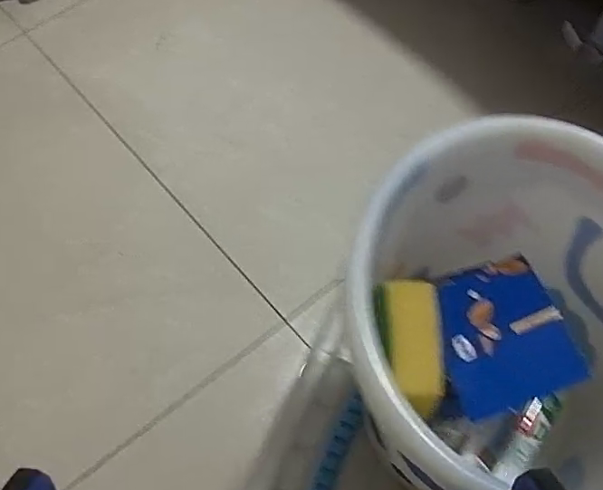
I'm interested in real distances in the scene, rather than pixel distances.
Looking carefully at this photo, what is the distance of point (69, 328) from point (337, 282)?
0.881ft

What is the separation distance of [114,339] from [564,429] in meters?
0.40

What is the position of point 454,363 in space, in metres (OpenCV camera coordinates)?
(0.082, 0.061, 0.283)

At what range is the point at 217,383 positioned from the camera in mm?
492

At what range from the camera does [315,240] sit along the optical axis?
576 millimetres

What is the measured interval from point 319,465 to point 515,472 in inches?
5.16

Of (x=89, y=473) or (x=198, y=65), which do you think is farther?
(x=198, y=65)

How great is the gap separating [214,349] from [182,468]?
11.5 cm

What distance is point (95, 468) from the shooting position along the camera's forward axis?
0.44 meters

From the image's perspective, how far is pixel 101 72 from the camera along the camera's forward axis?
67.7 centimetres

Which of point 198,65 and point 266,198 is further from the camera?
point 198,65

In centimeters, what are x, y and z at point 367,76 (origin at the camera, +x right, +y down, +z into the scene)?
(8.6, -22.2, 70.7)

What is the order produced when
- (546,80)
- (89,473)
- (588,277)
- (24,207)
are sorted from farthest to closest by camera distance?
(546,80) > (24,207) > (89,473) > (588,277)

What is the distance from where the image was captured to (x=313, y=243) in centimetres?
57.3

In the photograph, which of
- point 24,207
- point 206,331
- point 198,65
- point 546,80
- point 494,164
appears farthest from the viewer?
point 546,80

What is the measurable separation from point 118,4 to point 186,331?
0.54 meters

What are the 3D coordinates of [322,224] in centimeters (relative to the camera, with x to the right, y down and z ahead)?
(2.2, -2.2, 58.7)

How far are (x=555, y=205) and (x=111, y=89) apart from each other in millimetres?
559

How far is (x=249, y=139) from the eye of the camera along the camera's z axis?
0.64 m

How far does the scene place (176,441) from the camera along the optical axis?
0.46 meters

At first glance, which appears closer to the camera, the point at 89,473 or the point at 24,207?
the point at 89,473

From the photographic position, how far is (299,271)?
0.56 m

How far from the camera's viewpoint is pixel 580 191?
0.27 m
